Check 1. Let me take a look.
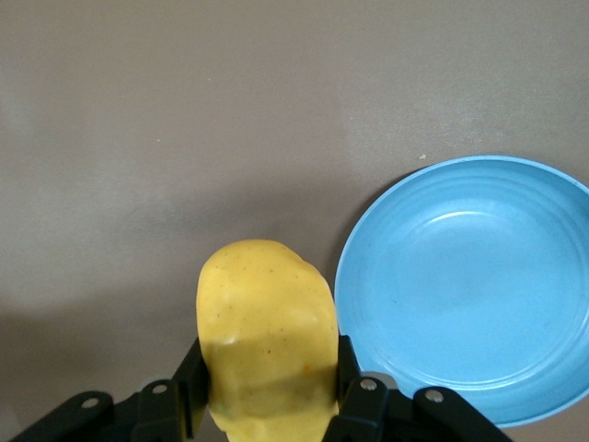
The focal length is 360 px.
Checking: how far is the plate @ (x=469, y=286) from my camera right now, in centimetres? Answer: roughly 26.2 cm
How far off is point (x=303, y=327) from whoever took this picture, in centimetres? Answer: roughly 13.2 cm
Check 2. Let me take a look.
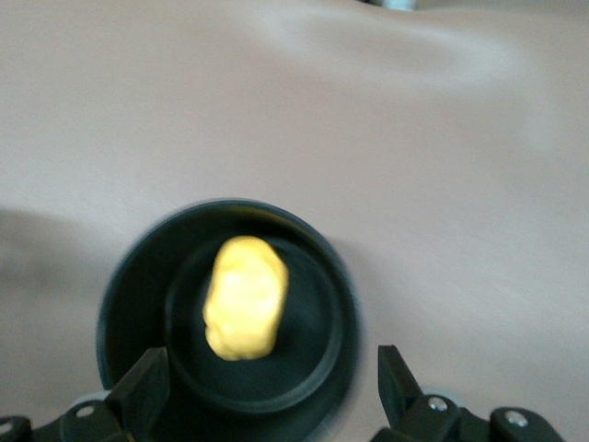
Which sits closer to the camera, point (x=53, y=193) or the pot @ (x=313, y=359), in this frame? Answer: the pot @ (x=313, y=359)
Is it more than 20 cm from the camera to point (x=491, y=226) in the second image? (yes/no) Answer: yes
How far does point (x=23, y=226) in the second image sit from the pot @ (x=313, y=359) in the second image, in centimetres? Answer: roughly 29.0 cm
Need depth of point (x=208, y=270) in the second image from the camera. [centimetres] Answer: roughly 29.9 cm
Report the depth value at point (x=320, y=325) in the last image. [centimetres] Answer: roughly 28.9 cm
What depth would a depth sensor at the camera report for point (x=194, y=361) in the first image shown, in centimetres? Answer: roughly 13.4 cm
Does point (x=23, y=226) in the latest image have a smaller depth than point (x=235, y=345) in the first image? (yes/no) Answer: no
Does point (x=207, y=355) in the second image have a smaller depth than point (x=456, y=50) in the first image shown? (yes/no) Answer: no
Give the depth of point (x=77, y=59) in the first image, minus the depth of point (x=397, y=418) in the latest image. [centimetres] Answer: 17.3 cm
